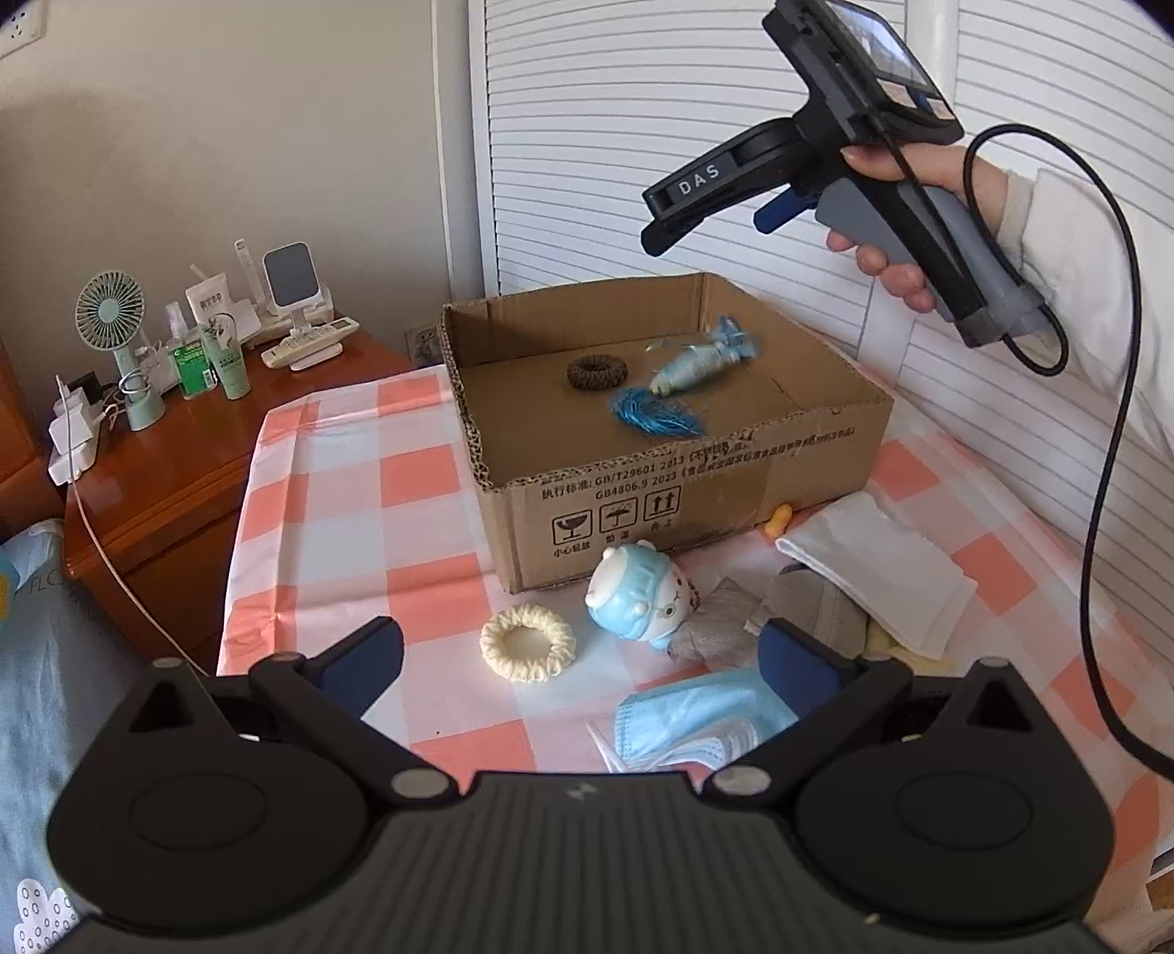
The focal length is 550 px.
Can you tell me which is farther away, the brown scrunchie located at x=593, y=372 or the cardboard box located at x=792, y=422?
A) the cardboard box B) the brown scrunchie

B) the brown scrunchie

To grasp the cream scrunchie located at x=519, y=617, what opening width is needed?
A) 4.6 cm B) 2.8 cm

A) 4.6 cm

I'd like the distance from the camera to the wooden nightstand located at x=165, y=488.
A) 87.6 cm B) 22.9 cm C) 44.7 cm

C) 44.7 cm

How far does the cream scrunchie located at x=519, y=617 lie from the point of view of this shot?
A) 26.6 cm B) 13.1 cm

A) 26.6 cm

